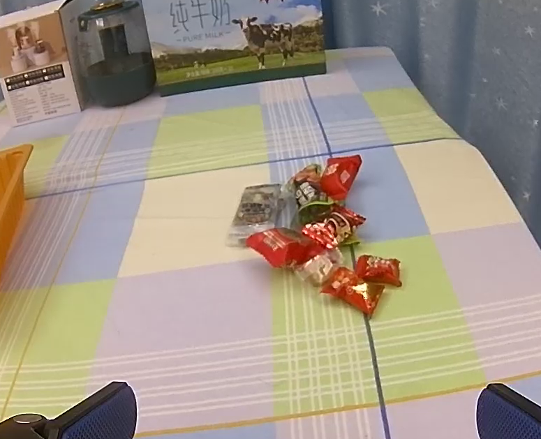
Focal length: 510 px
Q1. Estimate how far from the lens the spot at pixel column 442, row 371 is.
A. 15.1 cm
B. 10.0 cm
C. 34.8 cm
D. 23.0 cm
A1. C. 34.8 cm

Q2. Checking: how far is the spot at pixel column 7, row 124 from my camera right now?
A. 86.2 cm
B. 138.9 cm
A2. A. 86.2 cm

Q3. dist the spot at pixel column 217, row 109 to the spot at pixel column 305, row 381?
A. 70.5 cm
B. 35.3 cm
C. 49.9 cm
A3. C. 49.9 cm

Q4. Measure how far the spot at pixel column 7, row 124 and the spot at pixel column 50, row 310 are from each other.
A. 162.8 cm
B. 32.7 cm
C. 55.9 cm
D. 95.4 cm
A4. C. 55.9 cm

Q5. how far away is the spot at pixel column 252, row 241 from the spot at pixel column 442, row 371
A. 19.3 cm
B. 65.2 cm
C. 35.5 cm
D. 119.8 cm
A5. A. 19.3 cm

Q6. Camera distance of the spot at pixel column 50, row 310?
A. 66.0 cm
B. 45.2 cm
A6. B. 45.2 cm

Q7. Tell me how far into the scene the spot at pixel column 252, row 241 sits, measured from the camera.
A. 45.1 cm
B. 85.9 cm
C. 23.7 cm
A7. A. 45.1 cm

